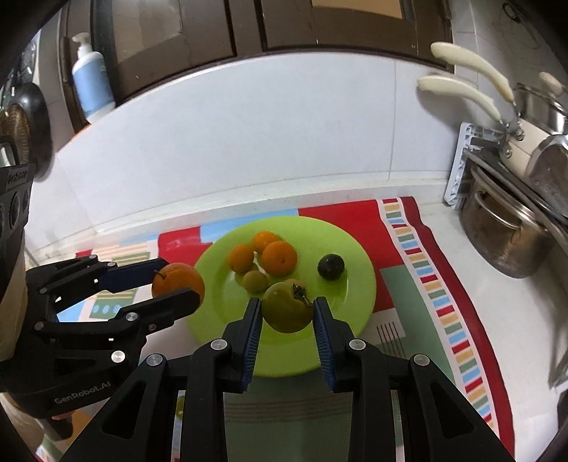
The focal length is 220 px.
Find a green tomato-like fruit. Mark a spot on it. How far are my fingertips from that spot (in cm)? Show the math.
Where the fingertips would meet: pixel (289, 304), depth ~ 12.9 cm
Green tomato-like fruit: pixel (288, 309), depth ~ 10.8 cm
Ahead = object depth - fingertip depth = 10.8 - 12.9 = -2.1 cm
Right of the fingertips ~ 0.0 cm
Down from the fingertips ~ -0.3 cm
Total distance = sqrt(ahead**2 + right**2 + down**2) = sqrt((-2.1)**2 + 0.0**2 + (-0.3)**2) = 2.1 cm
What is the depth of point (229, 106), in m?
0.234
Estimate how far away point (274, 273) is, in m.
0.245
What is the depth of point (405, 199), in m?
0.316
